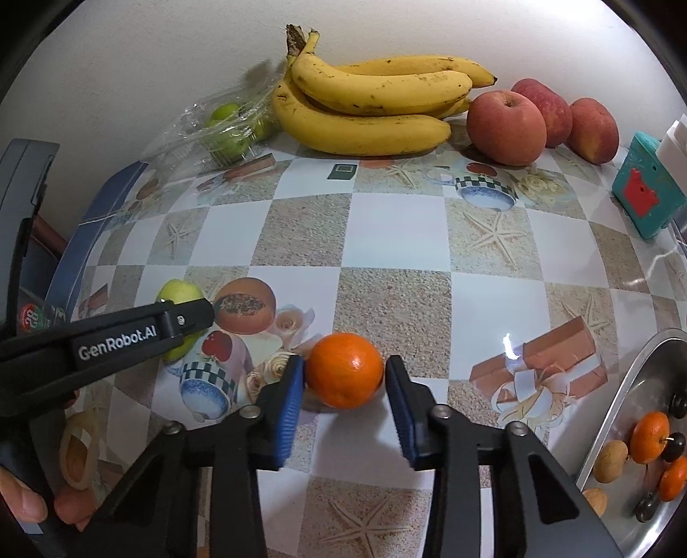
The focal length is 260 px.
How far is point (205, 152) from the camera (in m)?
0.232
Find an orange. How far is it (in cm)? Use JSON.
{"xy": [344, 367], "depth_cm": 10.7}
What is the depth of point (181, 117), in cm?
27.0
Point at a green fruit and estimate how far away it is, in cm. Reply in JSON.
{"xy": [225, 111], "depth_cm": 26.1}
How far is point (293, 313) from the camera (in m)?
0.158
